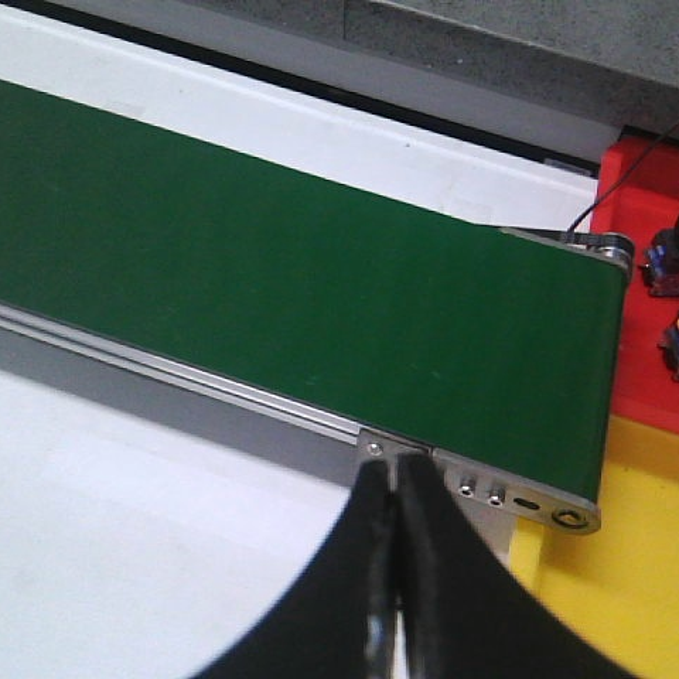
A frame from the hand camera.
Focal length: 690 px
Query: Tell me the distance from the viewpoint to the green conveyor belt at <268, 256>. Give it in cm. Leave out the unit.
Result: 37.2
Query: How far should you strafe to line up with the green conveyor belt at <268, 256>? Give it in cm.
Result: left 7.0
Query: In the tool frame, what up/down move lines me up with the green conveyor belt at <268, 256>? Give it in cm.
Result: down 2.6
